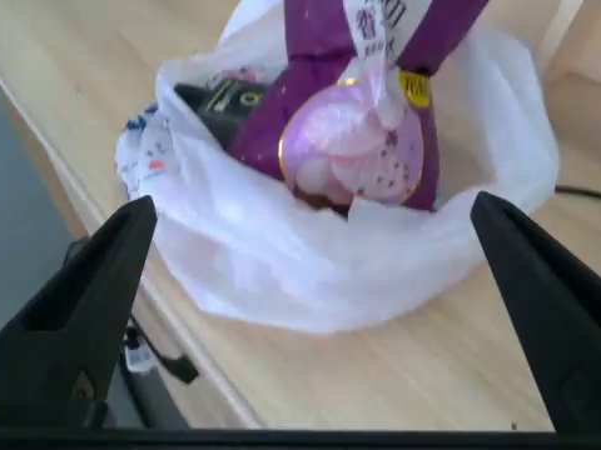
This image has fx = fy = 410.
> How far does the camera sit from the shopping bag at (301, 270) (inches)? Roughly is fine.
9 inches
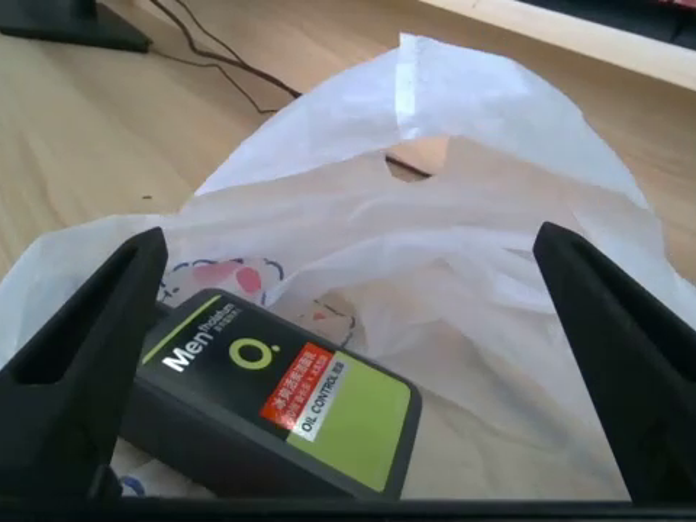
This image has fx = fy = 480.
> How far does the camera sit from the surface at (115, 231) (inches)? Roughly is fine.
7 inches
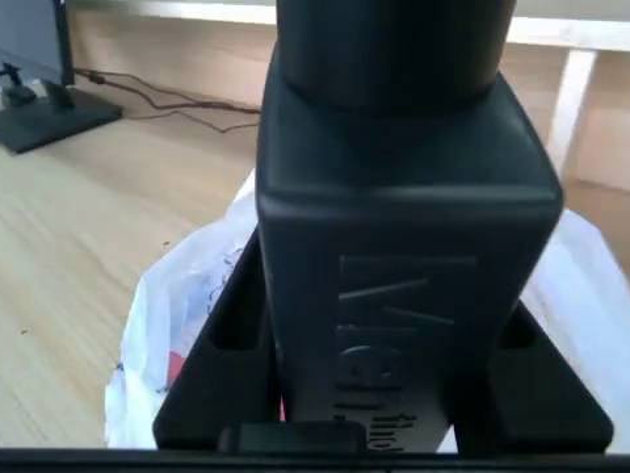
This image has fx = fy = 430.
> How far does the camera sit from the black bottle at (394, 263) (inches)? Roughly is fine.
2 inches
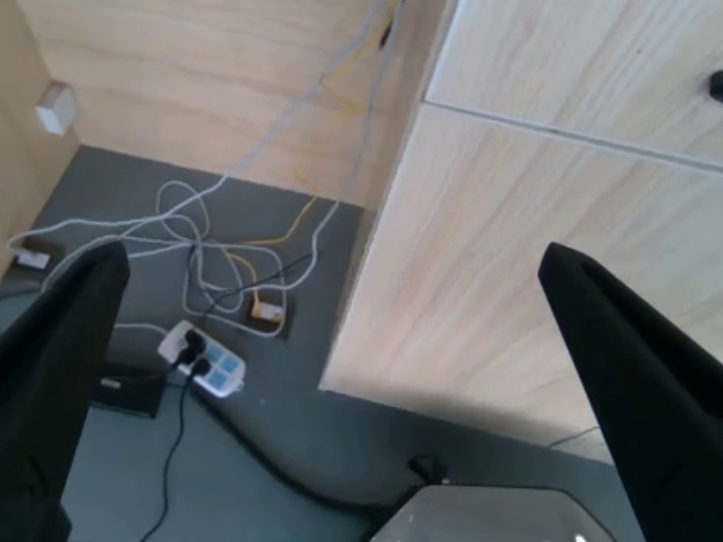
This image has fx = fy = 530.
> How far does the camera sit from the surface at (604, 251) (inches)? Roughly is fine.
20 inches
